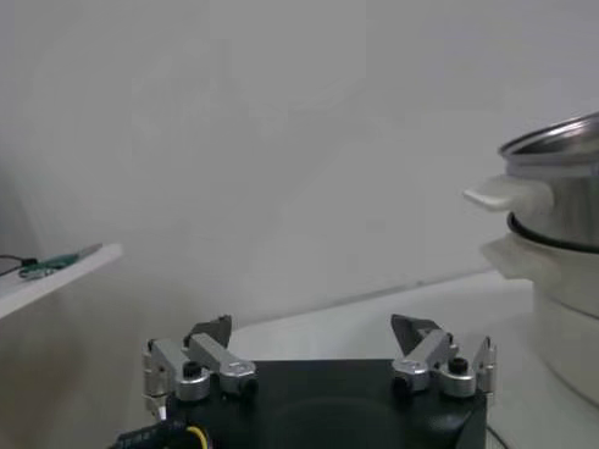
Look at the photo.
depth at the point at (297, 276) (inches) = 28
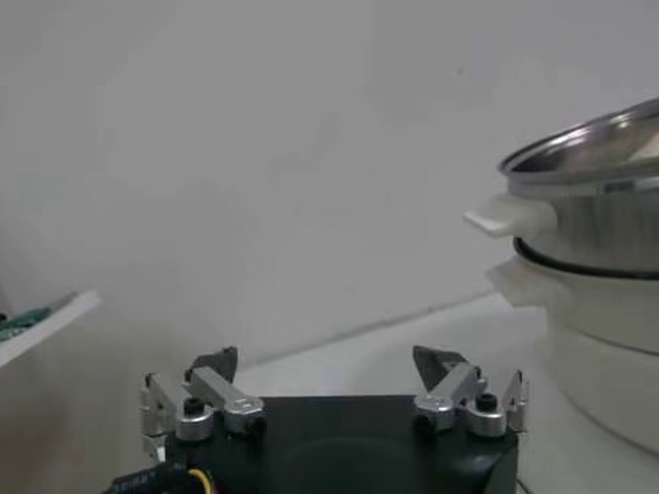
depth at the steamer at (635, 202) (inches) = 10
